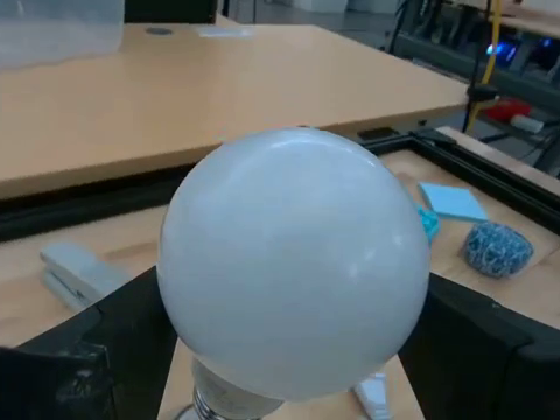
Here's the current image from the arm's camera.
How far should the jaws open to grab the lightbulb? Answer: 2.2 in.
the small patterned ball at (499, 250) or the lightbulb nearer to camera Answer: The lightbulb.
